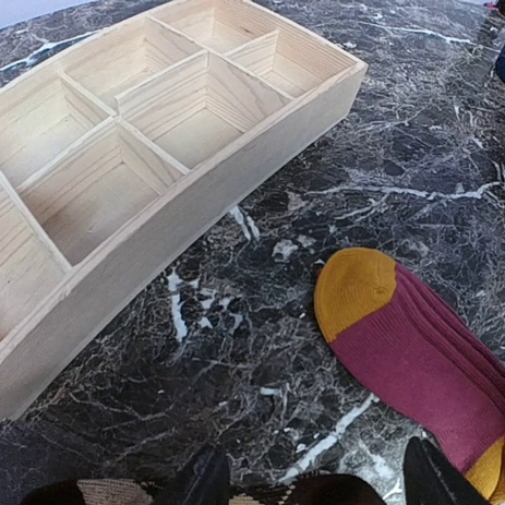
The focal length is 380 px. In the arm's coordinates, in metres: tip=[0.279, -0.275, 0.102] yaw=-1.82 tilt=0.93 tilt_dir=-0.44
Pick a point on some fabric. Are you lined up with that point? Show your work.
Fabric: at (394, 333)
Where the gripper would land, going straight down: (269, 453)
Error right in the image ≈ 0.065 m
Error up in the image ≈ 0.063 m
Image right, in the arm's axes = (cos(yaw), sin(yaw)) = (cos(-1.82), sin(-1.82)) = (-0.247, -0.969)
Image up, in the arm's axes = (-sin(yaw), cos(yaw)) = (0.969, -0.247)
Move = error right · image right + error up · image up = 0.065 · (-0.247, -0.969) + 0.063 · (0.969, -0.247) = (0.045, -0.079) m
New position = tip + move = (0.279, -0.275) + (0.045, -0.079) = (0.324, -0.354) m
Length of the move = √(0.045² + (-0.079)²) = 0.091 m
Lined up (within 0.02 m)? 0.091 ≥ 0.02, so no
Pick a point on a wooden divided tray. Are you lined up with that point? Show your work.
Wooden divided tray: at (115, 152)
Where the gripper would land, going straight down: (269, 453)
Error right in the image ≈ -0.107 m
Error up in the image ≈ 0.163 m
Image right, in the arm's axes = (cos(yaw), sin(yaw)) = (cos(-1.82), sin(-1.82)) = (-0.247, -0.969)
Image up, in the arm's axes = (-sin(yaw), cos(yaw)) = (0.969, -0.247)
Move = error right · image right + error up · image up = -0.107 · (-0.247, -0.969) + 0.163 · (0.969, -0.247) = (0.184, 0.063) m
New position = tip + move = (0.279, -0.275) + (0.184, 0.063) = (0.463, -0.212) m
Length of the move = √(0.184² + 0.063²) = 0.194 m
Lined up (within 0.02 m)? 0.194 ≥ 0.02, so no
